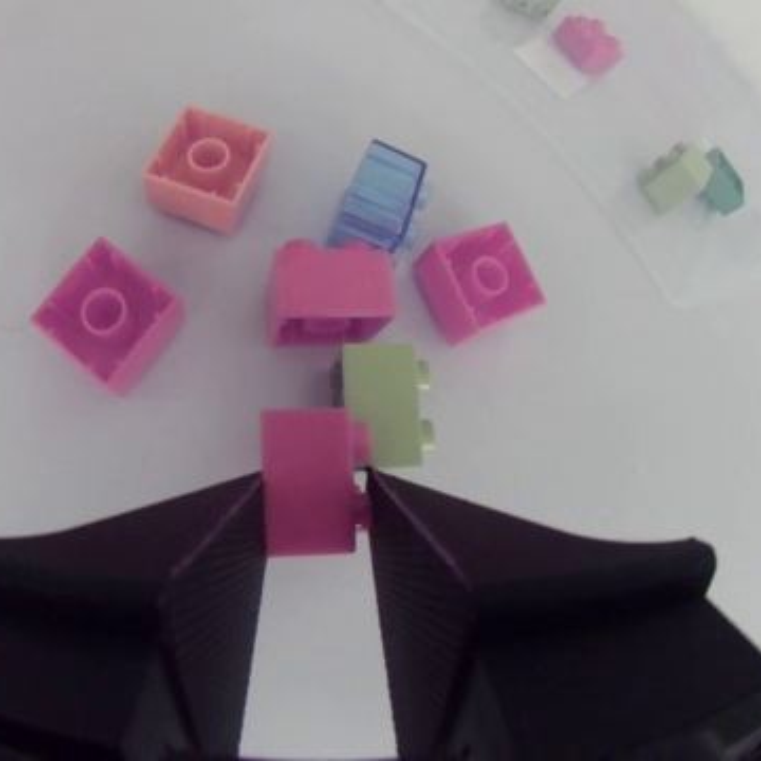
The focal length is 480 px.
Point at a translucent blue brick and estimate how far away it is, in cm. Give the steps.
Location: (390, 191)
Edge pixels: (347, 192), (410, 216)
Size in the image = sqrt((410 - 347)**2 + (216 - 192)**2) = 67 px
Actual size ~ 2.0 cm
Depth = focal length * actual size / size in the image = 480 * 2.0 / 67 = 14.3 cm
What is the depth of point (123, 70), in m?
0.161
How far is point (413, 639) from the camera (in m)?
0.063
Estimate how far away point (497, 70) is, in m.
0.203
